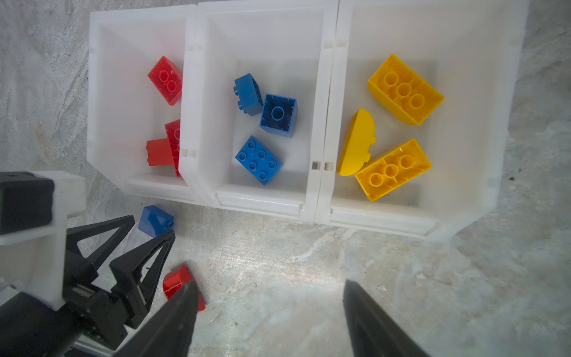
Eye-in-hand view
How far past the fingertips, in the pointing direction, is the studded blue brick at (x=155, y=223)?
a) 0.64 m
b) 0.15 m
c) 0.31 m

b

I'm aiming for the studded blue brick at (x=155, y=223): left or right from here?
a) right
b) left

b

How far is the yellow lego at (x=401, y=91) displaced sideways from the gripper fingers?
a) right: 0.13 m
b) left: 0.13 m

a

